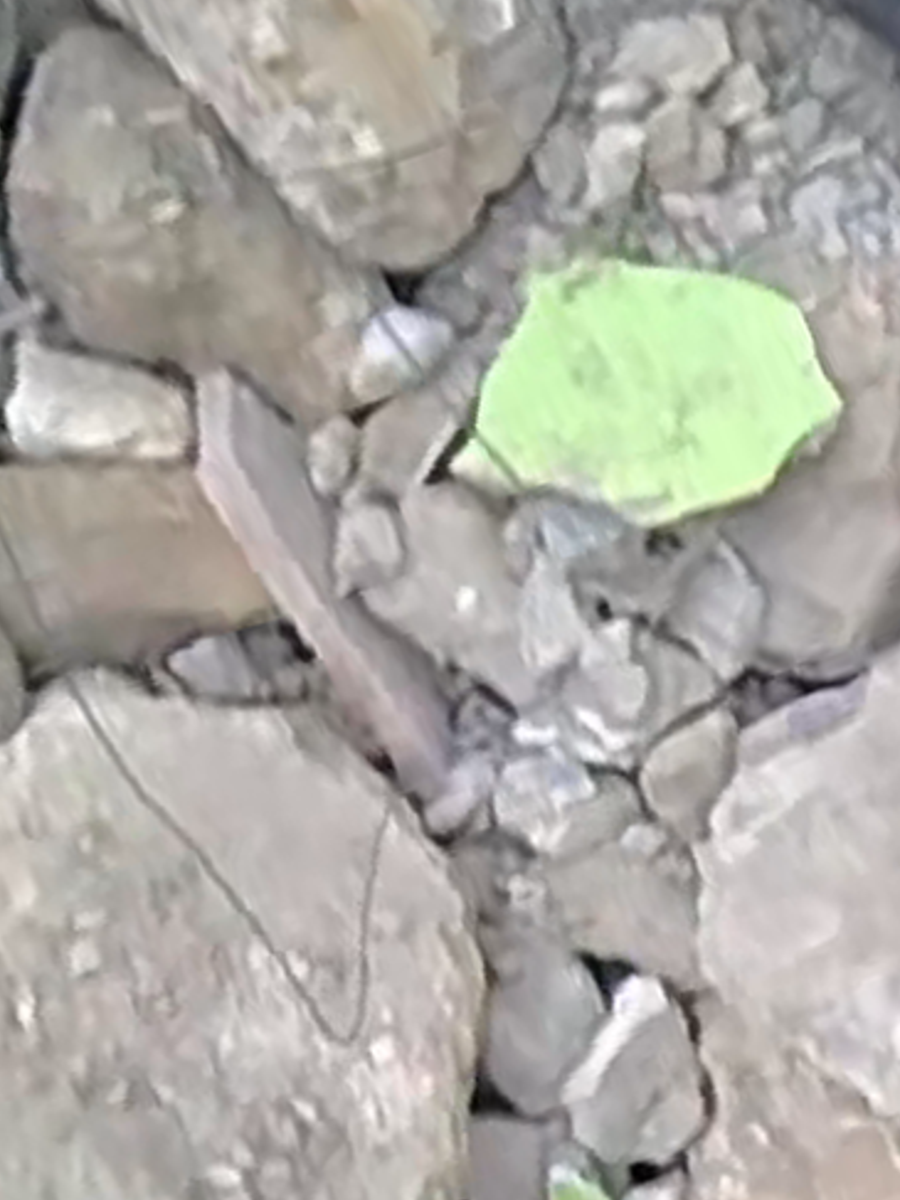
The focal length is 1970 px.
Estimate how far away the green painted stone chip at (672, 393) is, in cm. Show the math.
Endpoints: (477, 400), (843, 400)
True span: about 8.1 cm
Apparent span = 843 - 477 = 366 px
Distance from the camera = focal length * true span / apparent span = 1970 * 8.1 / 366 = 43.6 cm
